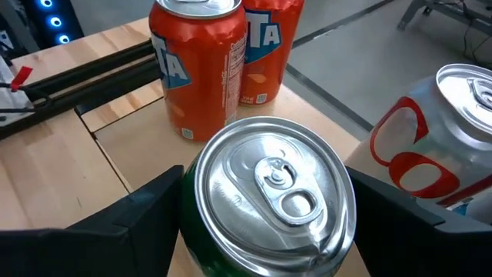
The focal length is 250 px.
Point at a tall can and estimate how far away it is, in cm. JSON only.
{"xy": [198, 28], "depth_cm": 14.5}
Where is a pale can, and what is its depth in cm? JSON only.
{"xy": [424, 152], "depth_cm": 12.5}
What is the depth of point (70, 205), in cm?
32.9
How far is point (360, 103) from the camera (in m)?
1.723
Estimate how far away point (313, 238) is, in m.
0.075
